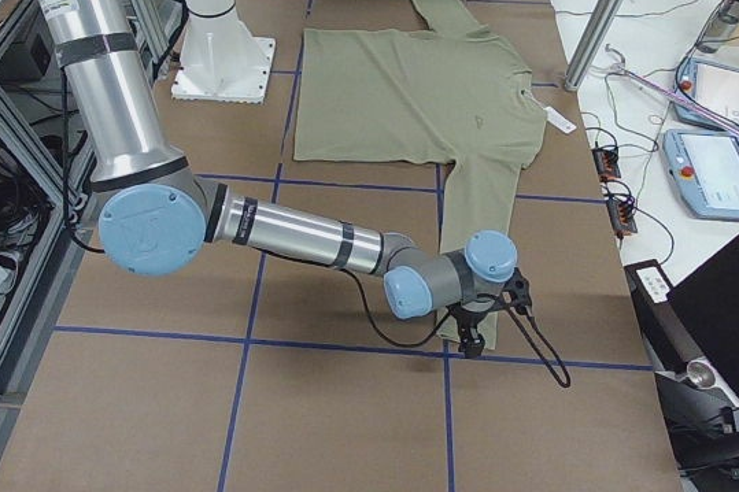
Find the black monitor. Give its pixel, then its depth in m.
(720, 328), 0.903 m
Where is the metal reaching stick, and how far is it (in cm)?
(642, 84), 160.5 cm
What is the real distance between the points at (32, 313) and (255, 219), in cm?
160.3
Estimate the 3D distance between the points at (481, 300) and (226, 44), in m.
0.96
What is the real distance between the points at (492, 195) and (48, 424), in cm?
104.0
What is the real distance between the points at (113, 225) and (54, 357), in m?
0.60
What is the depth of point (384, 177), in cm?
126.2
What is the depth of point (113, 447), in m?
0.91
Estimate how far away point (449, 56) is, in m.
1.52
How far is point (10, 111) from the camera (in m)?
1.70
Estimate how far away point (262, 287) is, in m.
1.09
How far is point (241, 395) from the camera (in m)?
0.96
